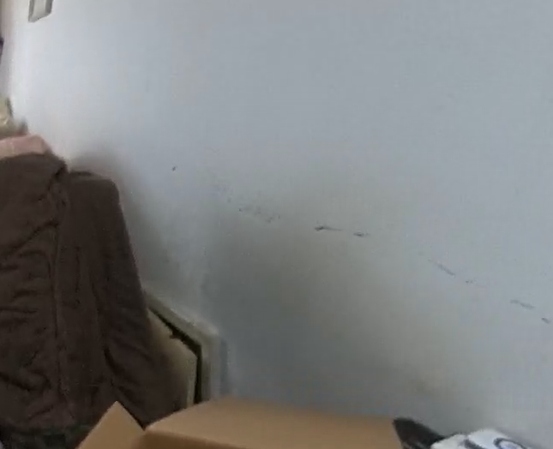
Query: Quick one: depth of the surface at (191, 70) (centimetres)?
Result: approx. 98.1 centimetres
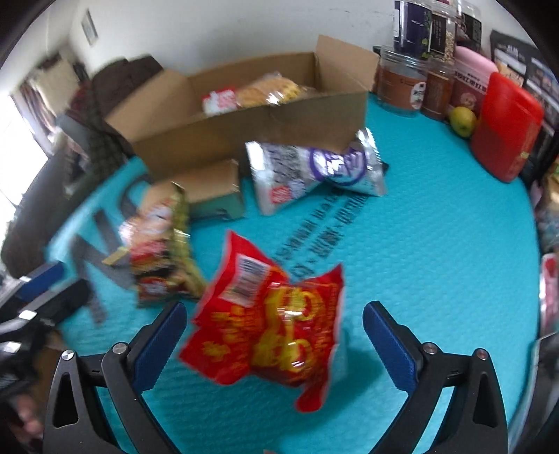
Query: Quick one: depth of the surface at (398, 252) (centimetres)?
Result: approx. 15.7 centimetres
